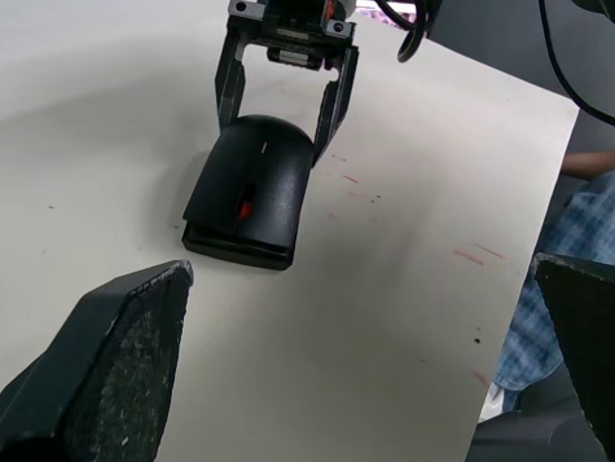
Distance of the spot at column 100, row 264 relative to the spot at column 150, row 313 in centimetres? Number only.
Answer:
17.6
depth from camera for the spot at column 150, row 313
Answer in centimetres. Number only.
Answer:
8.2
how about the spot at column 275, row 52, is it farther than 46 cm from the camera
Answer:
No
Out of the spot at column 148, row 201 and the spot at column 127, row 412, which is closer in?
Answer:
spot at column 127, row 412
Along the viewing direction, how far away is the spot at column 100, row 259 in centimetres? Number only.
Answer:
24.4
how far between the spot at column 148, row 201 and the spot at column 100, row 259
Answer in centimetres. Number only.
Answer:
5.4
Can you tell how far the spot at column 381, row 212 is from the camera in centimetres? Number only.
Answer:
34.0
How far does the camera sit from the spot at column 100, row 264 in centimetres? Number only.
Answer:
24.1
